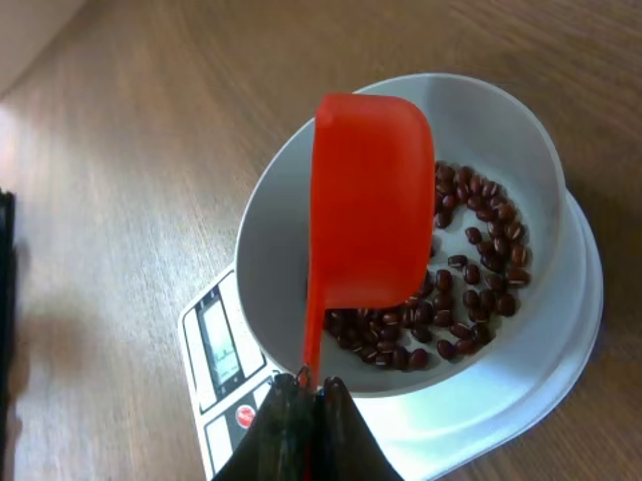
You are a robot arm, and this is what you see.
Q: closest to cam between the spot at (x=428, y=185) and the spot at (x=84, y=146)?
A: spot at (x=428, y=185)
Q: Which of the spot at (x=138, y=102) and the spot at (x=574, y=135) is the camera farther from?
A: spot at (x=138, y=102)
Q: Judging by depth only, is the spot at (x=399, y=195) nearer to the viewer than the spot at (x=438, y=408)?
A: yes
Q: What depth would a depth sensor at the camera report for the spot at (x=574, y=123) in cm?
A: 21.8
